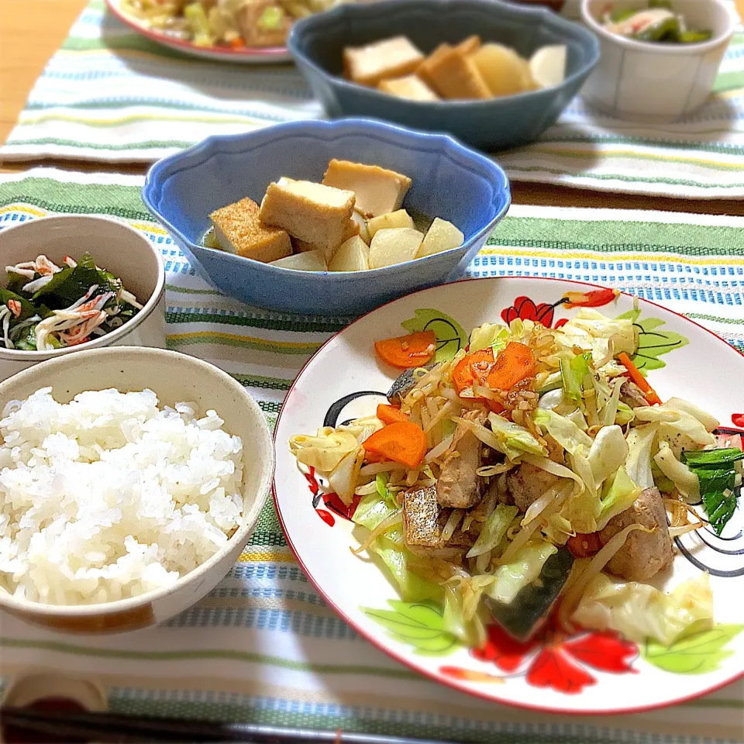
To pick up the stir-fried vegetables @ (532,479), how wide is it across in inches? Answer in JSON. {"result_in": 7.8}
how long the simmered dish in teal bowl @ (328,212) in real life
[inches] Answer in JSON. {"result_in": 7.7}
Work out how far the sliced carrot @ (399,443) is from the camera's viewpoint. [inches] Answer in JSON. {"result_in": 20.9}
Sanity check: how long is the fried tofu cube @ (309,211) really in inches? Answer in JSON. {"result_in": 1.8}
